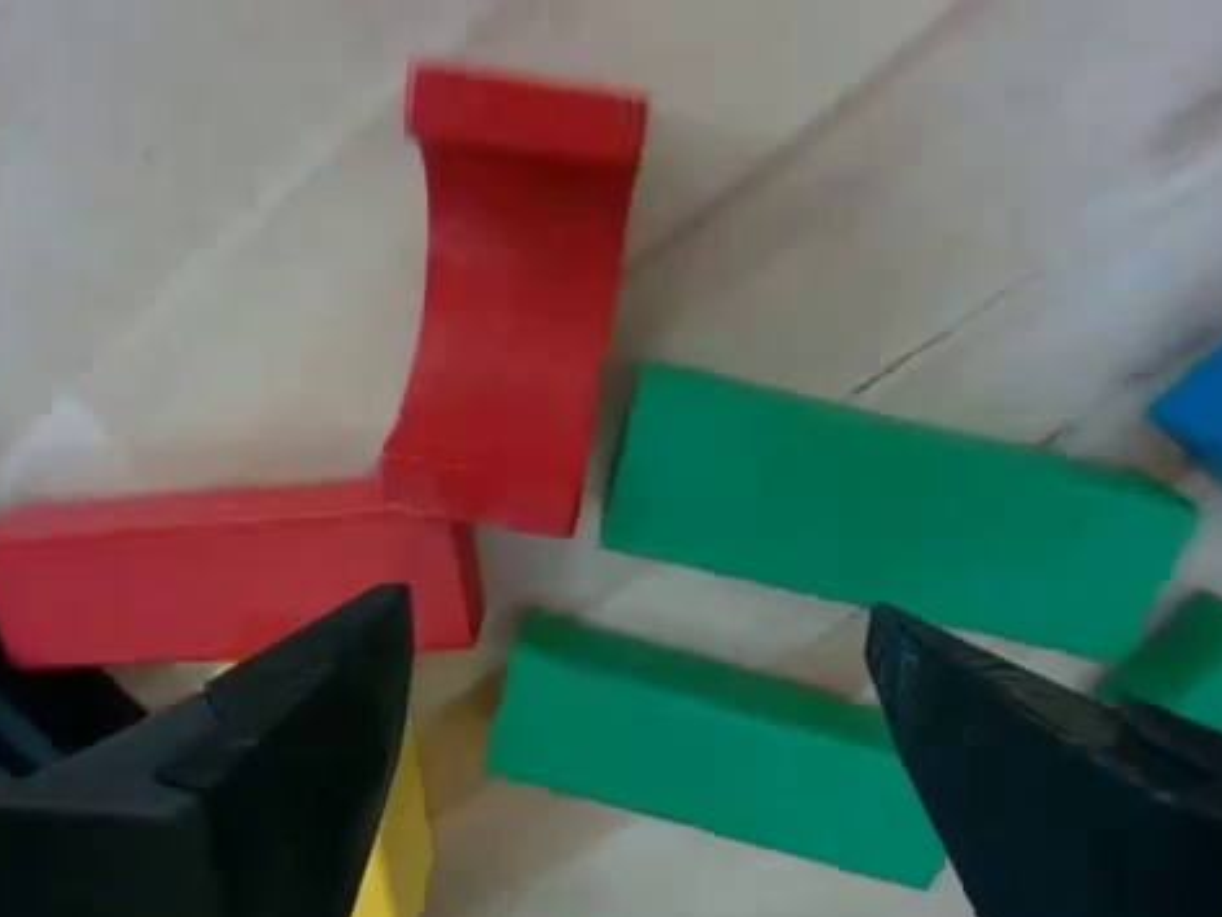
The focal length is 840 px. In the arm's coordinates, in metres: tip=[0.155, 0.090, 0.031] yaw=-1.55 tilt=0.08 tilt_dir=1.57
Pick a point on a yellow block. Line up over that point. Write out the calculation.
Yellow block: pixel (402, 853)
Where the gripper would land: (633, 516)
Offset right in the image ≈ -0.043 m
Offset up in the image ≈ -0.070 m
Image right, in the arm's axes = (cos(yaw), sin(yaw)) = (cos(-1.55), sin(-1.55)) = (0.021, -1.000)
Image up, in the arm's axes = (-sin(yaw), cos(yaw)) = (1.000, 0.021)
Move = offset right · image right + offset up · image up = -0.043 · (0.021, -1.000) + (-0.070) · (1.000, 0.021) = (-0.071, 0.042) m
Target = tip + move = (0.155, 0.090) + (-0.071, 0.042) = (0.084, 0.132) m
Distance to move = √((-0.071)² + 0.042²) = 0.082 m
Already lined up (within 0.02 m)? 0.082 ≥ 0.02, so no
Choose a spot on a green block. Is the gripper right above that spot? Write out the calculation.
Green block: pixel (638, 726)
Where the gripper would land: (633, 516)
Offset right in the image ≈ 0.002 m
Offset up in the image ≈ -0.043 m
Image right, in the arm's axes = (cos(yaw), sin(yaw)) = (cos(-1.55), sin(-1.55)) = (0.021, -1.000)
Image up, in the arm's axes = (-sin(yaw), cos(yaw)) = (1.000, 0.021)
Move = offset right · image right + offset up · image up = 0.002 · (0.021, -1.000) + (-0.043) · (1.000, 0.021) = (-0.043, -0.003) m
Target = tip + move = (0.155, 0.090) + (-0.043, -0.003) = (0.112, 0.087) m
Distance to move = √((-0.043)² + (-0.003)²) = 0.043 m
Lined up (within 0.02 m)? 0.043 ≥ 0.02, so no
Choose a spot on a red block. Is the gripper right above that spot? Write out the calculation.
Red block: pixel (529, 141)
Where the gripper would land: (633, 516)
Offset right in the image ≈ -0.015 m
Offset up in the image ≈ 0.058 m
Image right, in the arm's axes = (cos(yaw), sin(yaw)) = (cos(-1.55), sin(-1.55)) = (0.021, -1.000)
Image up, in the arm's axes = (-sin(yaw), cos(yaw)) = (1.000, 0.021)
Move = offset right · image right + offset up · image up = -0.015 · (0.021, -1.000) + 0.058 · (1.000, 0.021) = (0.058, 0.016) m
Target = tip + move = (0.155, 0.090) + (0.058, 0.016) = (0.213, 0.106) m
Distance to move = √(0.058² + 0.016²) = 0.060 m
Lined up (within 0.02 m)? 0.060 ≥ 0.02, so no
